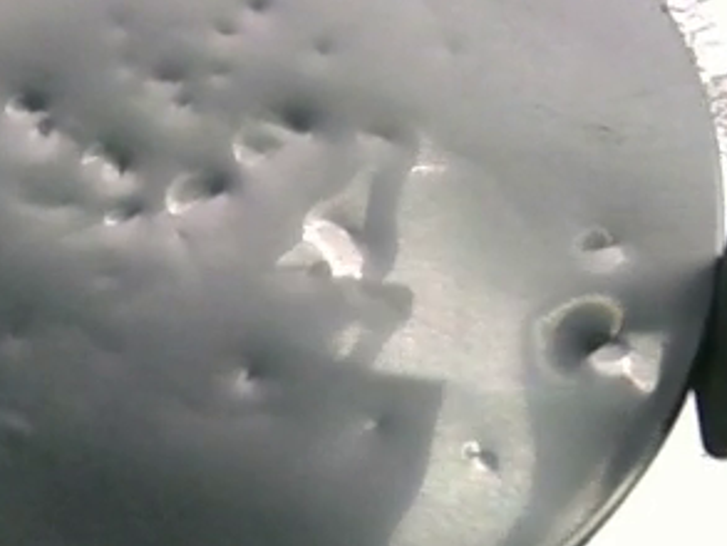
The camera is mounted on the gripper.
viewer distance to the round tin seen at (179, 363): 70 millimeters
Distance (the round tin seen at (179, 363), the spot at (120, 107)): 22 millimeters
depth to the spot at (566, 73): 86 millimeters
